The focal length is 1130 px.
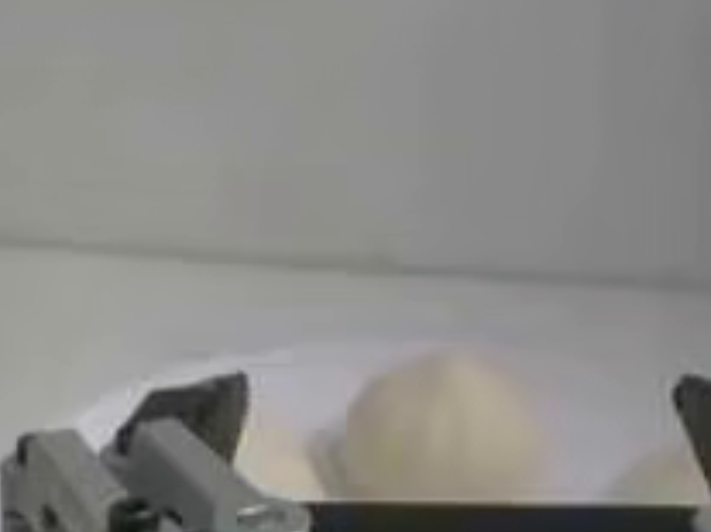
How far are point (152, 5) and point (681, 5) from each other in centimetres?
32.6

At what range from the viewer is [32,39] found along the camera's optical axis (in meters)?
0.670

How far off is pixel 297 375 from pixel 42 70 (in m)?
0.281

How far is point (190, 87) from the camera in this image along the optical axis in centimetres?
68.3

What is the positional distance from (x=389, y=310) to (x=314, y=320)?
4.9cm

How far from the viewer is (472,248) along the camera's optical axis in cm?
72.3

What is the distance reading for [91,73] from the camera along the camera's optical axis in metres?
0.678

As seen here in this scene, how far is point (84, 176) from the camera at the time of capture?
69.8 centimetres

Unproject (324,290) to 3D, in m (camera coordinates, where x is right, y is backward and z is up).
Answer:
(-0.018, -0.682, -0.013)

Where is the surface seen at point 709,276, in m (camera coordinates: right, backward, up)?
(0.235, -0.740, -0.006)

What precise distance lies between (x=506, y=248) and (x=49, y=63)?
305 millimetres

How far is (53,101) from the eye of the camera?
26.89 inches

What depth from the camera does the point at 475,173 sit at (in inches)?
27.92

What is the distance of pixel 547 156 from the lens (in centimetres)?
70.9

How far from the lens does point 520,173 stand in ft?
2.332

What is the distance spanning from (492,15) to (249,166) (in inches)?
6.98

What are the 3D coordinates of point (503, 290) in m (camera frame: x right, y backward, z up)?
(0.093, -0.705, -0.013)
